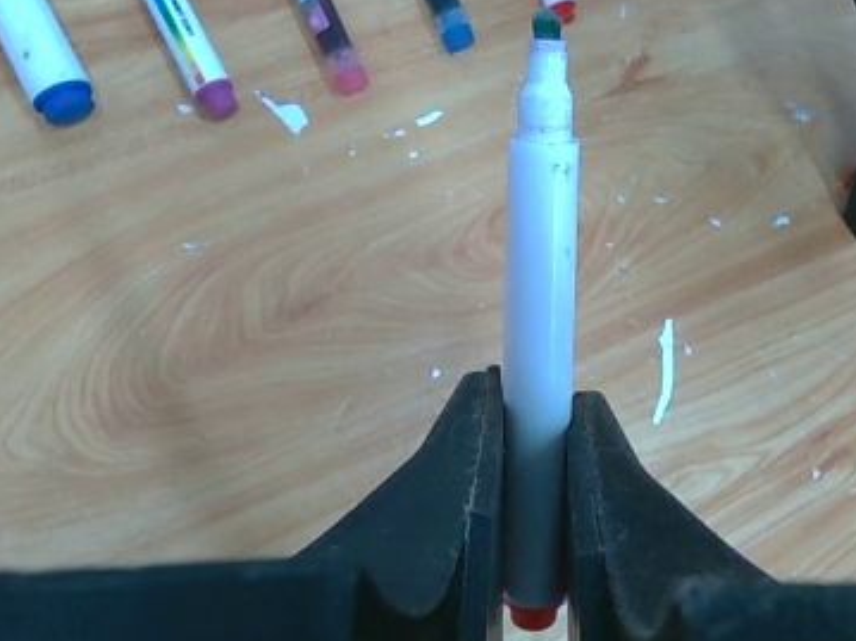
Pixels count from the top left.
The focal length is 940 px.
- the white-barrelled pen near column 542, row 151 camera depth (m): 0.113
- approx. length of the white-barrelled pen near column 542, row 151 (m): 0.080
